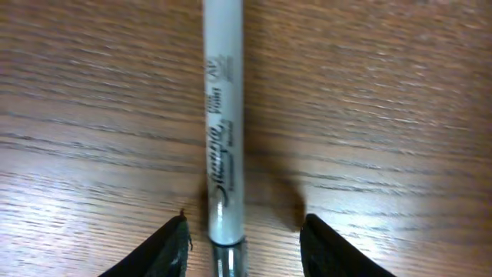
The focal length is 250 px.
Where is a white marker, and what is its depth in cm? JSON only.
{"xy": [223, 11], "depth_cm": 6.9}
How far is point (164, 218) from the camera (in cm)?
9.7
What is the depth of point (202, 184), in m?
0.09
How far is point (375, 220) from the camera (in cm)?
10.0
